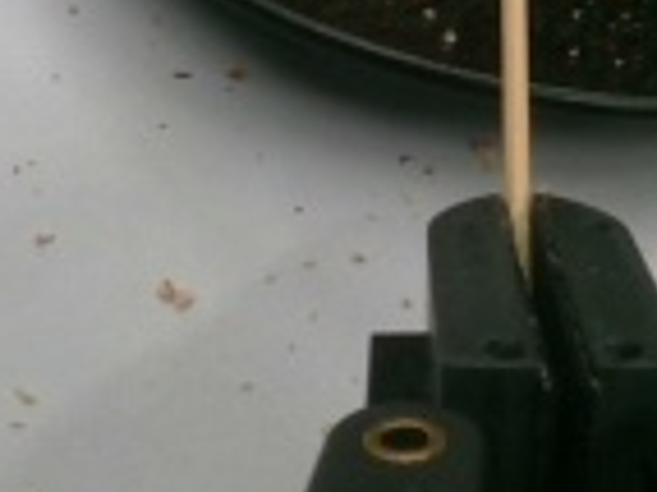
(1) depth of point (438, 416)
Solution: 7.4 centimetres.
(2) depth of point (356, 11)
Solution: 15.6 centimetres.
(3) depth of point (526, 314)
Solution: 8.4 centimetres.
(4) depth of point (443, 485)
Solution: 6.7 centimetres.
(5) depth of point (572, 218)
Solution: 9.7 centimetres.
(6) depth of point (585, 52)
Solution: 15.7 centimetres.
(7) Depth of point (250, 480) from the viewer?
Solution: 13.0 centimetres.
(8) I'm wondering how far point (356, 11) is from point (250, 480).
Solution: 7.3 centimetres.
